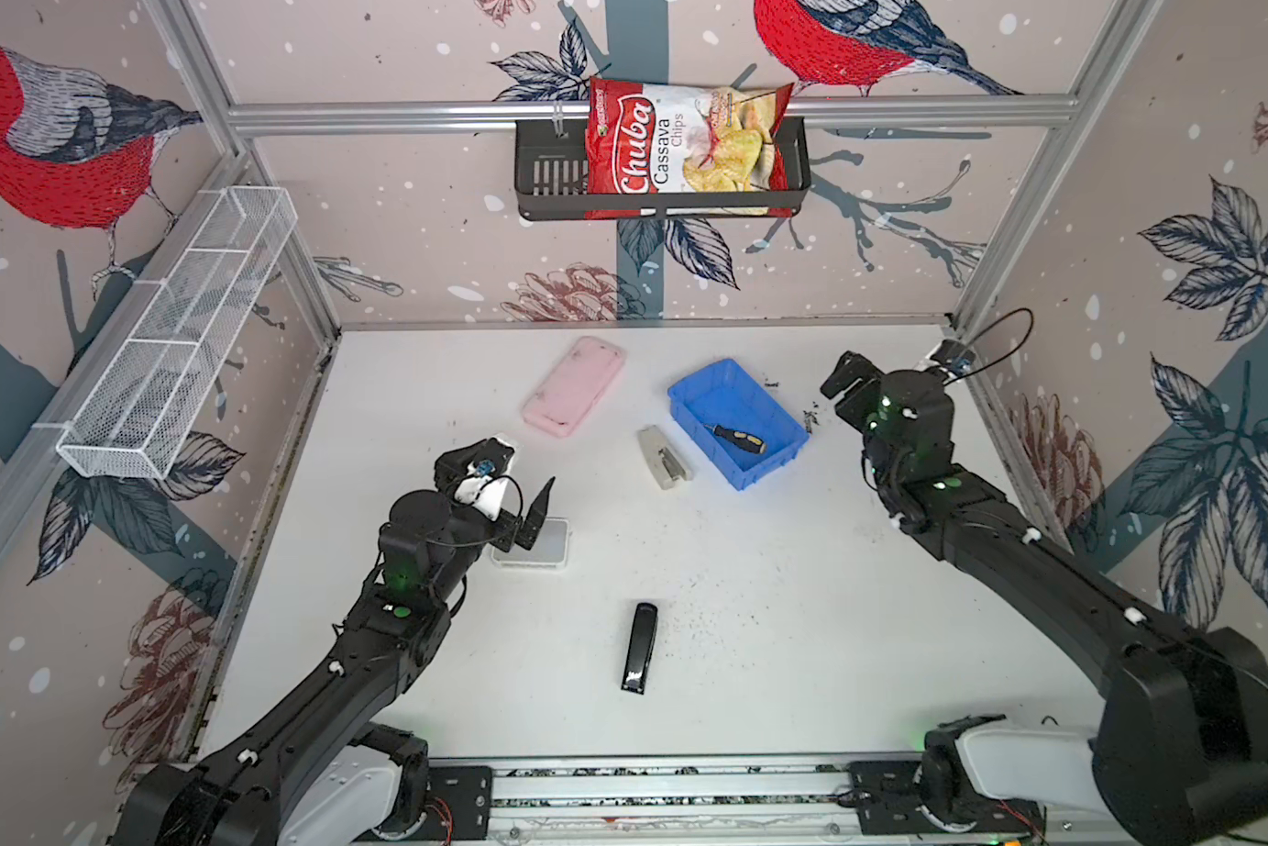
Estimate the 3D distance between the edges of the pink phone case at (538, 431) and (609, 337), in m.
0.223
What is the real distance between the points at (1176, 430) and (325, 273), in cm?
127.5
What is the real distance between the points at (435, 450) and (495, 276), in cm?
33.8
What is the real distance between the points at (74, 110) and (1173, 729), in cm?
109.3
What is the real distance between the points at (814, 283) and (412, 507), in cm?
86.4
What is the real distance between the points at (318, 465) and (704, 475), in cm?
61.4
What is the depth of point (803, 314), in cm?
127.9
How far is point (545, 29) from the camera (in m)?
0.892
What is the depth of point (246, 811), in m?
0.415
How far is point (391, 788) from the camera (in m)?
0.627
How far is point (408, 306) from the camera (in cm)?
124.3
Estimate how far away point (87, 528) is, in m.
0.719
